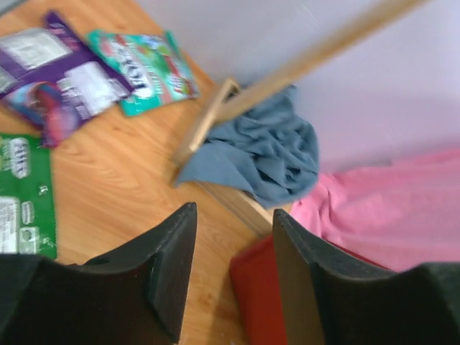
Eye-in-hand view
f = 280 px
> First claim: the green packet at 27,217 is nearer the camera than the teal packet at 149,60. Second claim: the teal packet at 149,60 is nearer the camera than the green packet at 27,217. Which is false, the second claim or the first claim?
the second claim
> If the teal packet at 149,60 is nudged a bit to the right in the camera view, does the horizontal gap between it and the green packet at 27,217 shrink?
no
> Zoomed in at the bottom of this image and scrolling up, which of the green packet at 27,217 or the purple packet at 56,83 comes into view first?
the green packet
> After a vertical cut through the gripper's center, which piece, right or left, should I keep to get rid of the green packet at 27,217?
right
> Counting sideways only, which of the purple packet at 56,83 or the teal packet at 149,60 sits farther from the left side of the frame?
the teal packet
